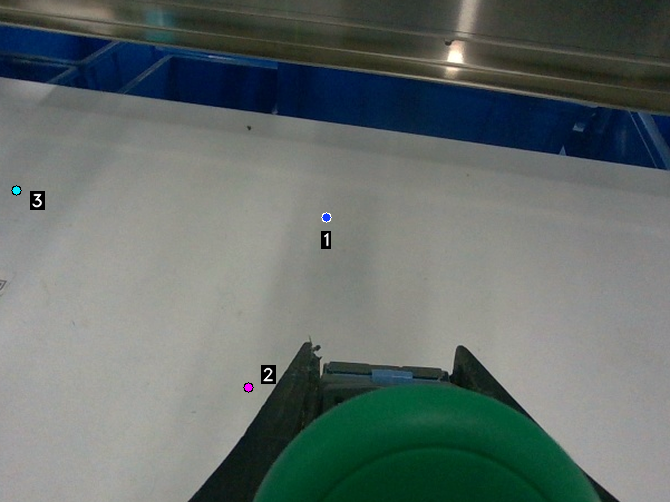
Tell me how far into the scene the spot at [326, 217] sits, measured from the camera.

approx. 0.362m

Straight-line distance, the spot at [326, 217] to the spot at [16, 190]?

approx. 0.260m

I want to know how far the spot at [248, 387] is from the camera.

approx. 0.273m

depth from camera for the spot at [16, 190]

approx. 0.373m

